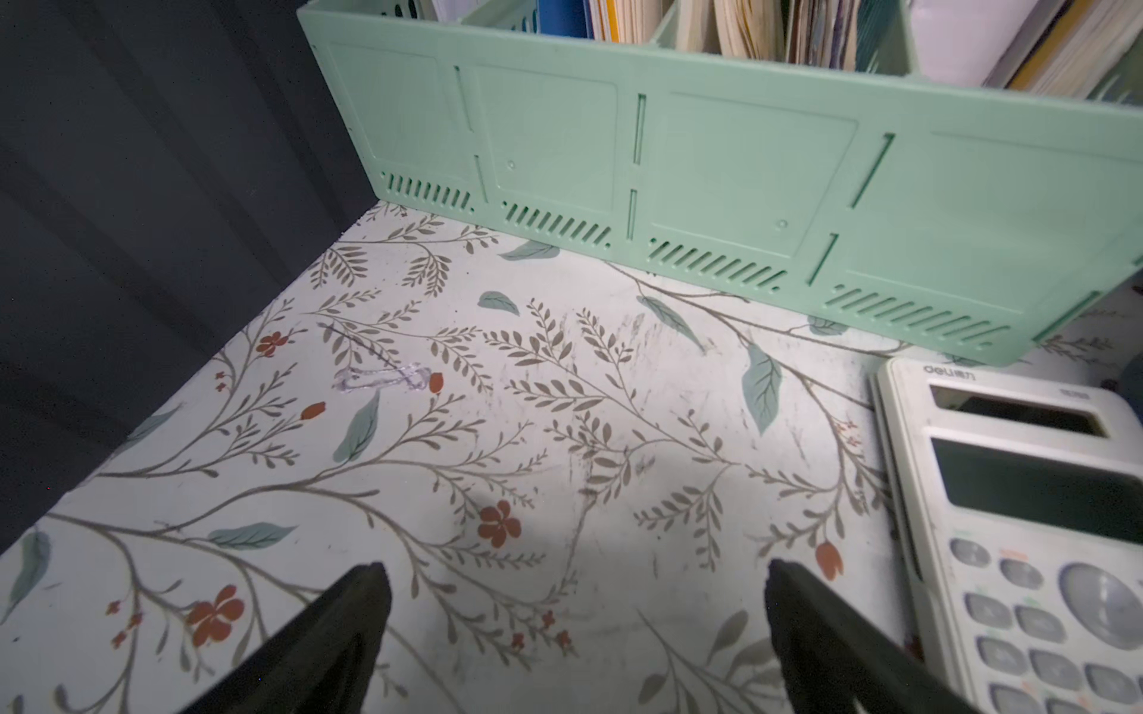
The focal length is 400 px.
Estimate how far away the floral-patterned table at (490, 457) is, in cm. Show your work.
Real size ≈ 29.4 cm
Edges: (111, 457), (879, 459)
Size in the image = √((879 - 111)² + (459 - 457)²) = 768 px
Depth = focal length · real size / size in the image = 400 · 29.4 / 768 = 15.3 cm
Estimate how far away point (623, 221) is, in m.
0.186
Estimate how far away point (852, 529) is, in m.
0.133
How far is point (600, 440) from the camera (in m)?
0.153
